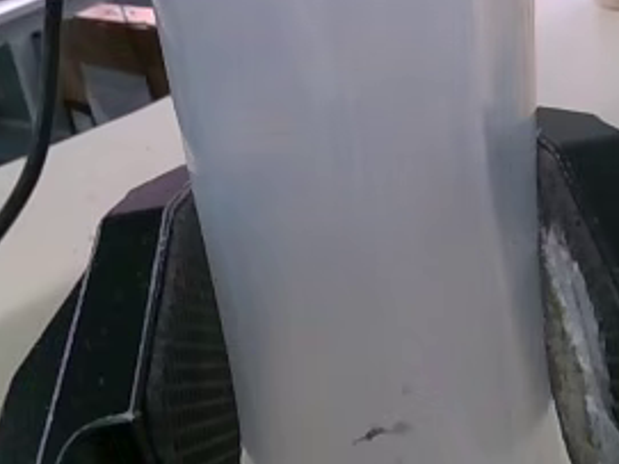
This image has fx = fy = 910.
From where this photo was taken, how far away is the point located at x=362, y=184 in cm? Number only. Answer: 7.6
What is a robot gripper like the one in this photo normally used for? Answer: It is used to grasp and hold objects so they can be moved.
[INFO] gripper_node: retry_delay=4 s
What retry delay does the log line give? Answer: The retry delay is 4 s.
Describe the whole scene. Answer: A smooth, whitish cylindrical object fills the middle of the view, with a small dark mark near its bottom. Black gripper fingers with ribbed pads are on either side of it, and the right one has a pale, worn-looking patch. Behind them are a light-coloured surface, a dark cable on the left and something brown in the upper left.
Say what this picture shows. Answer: A close-up of a cloudy, pale cylindrical object between two black gripper fingers, with a light-coloured surface behind it.
